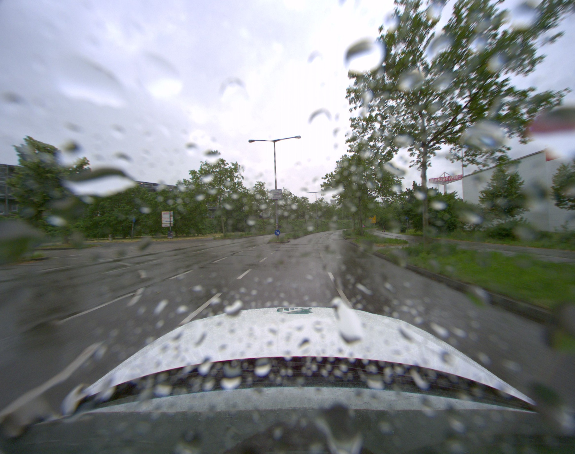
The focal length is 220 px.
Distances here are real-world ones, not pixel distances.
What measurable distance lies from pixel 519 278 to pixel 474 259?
99.6 inches

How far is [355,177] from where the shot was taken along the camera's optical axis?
72.5 feet

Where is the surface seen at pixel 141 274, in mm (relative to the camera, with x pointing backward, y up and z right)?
(-7122, -1602, -4972)

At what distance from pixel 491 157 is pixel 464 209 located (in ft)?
42.8

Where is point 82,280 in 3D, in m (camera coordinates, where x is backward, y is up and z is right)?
(-6.39, -1.61, -6.20)

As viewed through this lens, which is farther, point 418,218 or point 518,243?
point 418,218

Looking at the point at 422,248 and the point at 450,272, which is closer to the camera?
the point at 450,272

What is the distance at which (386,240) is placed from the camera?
1738cm

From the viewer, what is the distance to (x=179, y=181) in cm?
2603

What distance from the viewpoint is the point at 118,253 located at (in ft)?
43.9

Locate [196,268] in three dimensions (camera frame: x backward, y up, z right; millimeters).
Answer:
(-7861, -1548, -3472)

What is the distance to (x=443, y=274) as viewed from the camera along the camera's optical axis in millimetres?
6083

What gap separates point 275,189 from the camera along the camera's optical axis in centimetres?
2112

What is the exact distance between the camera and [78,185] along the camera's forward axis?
710 inches

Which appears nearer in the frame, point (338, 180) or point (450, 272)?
point (450, 272)

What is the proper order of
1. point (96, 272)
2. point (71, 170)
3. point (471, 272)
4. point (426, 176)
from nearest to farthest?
point (471, 272) < point (96, 272) < point (426, 176) < point (71, 170)

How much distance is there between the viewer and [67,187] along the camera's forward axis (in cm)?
1750

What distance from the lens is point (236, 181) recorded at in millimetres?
30190

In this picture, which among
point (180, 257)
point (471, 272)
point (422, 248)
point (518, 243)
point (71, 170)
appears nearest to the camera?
point (471, 272)

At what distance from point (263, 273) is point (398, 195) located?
2064 centimetres

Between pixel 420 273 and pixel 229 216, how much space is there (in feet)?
221

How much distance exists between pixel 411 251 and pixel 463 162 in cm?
592

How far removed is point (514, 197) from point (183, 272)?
31014 mm
